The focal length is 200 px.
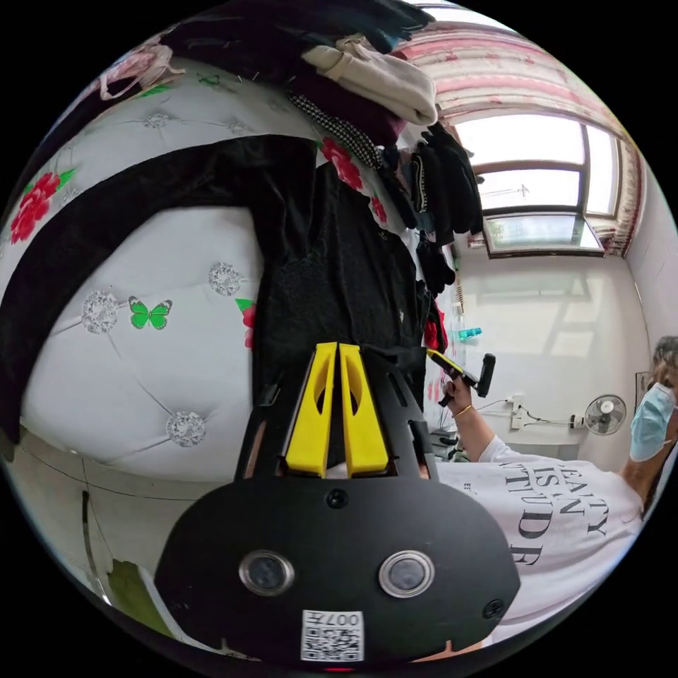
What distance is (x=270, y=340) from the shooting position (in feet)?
0.647

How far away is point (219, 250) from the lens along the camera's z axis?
0.159 m

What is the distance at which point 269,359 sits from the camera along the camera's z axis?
0.196 m

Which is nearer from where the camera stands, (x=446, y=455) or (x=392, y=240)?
(x=392, y=240)

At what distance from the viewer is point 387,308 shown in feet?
1.384

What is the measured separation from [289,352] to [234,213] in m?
0.166

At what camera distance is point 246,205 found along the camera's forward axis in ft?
0.574

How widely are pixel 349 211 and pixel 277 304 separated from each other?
0.249 meters

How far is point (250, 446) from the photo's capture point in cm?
6.3

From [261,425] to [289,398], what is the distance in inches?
0.66

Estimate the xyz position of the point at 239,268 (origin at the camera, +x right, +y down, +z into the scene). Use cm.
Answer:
(-10.2, -7.6, 17.8)

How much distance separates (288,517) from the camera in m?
0.040

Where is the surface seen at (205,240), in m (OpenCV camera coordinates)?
(-0.127, -0.097, 0.147)

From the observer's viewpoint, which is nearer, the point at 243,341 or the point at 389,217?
the point at 243,341

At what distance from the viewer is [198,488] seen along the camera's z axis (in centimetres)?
12.7

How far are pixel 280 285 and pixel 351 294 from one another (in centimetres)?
14.2

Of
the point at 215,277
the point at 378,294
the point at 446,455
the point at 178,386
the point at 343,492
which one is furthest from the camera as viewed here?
the point at 446,455

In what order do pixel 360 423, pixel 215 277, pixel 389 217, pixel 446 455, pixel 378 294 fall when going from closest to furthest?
pixel 360 423 → pixel 215 277 → pixel 378 294 → pixel 389 217 → pixel 446 455

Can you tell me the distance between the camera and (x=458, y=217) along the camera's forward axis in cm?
43.9

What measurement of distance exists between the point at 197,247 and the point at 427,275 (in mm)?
764

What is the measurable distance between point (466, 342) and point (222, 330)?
2.097 m

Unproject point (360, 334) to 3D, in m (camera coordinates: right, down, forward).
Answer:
(0.033, -0.016, 0.335)

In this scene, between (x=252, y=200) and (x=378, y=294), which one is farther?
(x=378, y=294)
